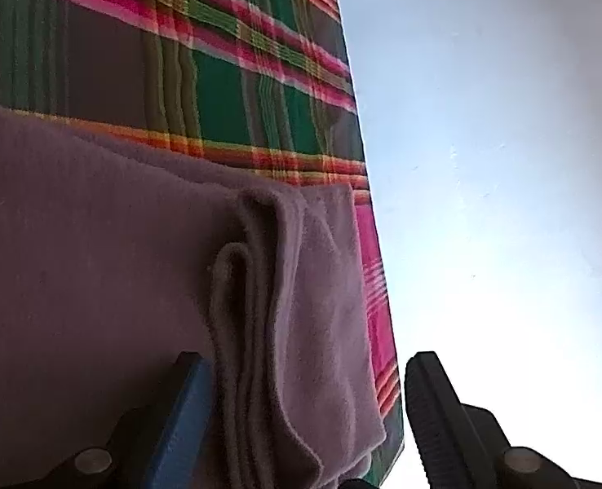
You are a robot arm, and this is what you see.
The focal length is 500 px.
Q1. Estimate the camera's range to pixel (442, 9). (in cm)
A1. 108.2 cm.

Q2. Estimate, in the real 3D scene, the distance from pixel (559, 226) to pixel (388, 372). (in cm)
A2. 82.8 cm.

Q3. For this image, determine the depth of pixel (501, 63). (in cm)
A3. 103.2 cm.

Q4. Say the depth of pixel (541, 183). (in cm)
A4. 101.2 cm.

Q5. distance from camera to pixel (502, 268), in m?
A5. 1.064 m.

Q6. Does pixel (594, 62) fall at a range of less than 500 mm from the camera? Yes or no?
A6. No.

